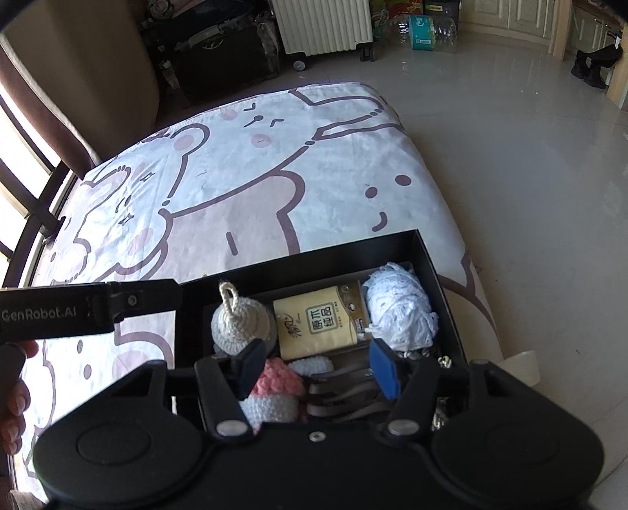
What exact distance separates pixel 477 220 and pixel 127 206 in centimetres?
62.7

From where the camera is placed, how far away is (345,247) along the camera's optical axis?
217mm

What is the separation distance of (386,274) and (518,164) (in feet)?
1.922

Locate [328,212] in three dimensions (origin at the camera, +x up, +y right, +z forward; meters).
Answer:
(0.066, 0.009, 0.320)

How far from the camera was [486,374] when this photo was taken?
7.7 centimetres

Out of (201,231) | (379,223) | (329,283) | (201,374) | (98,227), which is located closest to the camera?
(201,374)

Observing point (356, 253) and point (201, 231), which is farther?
point (201, 231)

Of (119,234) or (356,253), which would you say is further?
(119,234)

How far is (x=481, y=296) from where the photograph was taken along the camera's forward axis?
263 millimetres

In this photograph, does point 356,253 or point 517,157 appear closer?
point 356,253

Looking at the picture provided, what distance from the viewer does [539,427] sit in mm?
45

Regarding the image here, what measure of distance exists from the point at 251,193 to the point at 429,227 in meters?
0.220

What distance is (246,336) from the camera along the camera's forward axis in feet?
0.660

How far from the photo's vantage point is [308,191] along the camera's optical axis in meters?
0.342

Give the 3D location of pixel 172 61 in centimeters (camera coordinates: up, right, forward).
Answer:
(79.9, -55.9, 78.3)

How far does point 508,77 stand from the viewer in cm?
78.5

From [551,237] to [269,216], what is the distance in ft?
1.735

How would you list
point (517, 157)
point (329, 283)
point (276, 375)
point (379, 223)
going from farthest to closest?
1. point (517, 157)
2. point (379, 223)
3. point (329, 283)
4. point (276, 375)

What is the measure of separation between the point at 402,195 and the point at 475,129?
52.3 cm

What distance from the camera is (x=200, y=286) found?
22.6cm

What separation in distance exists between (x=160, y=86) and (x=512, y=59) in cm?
164.1

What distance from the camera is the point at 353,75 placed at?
86.1 centimetres

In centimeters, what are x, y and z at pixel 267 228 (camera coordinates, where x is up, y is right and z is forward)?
(4.9, -5.9, 32.2)
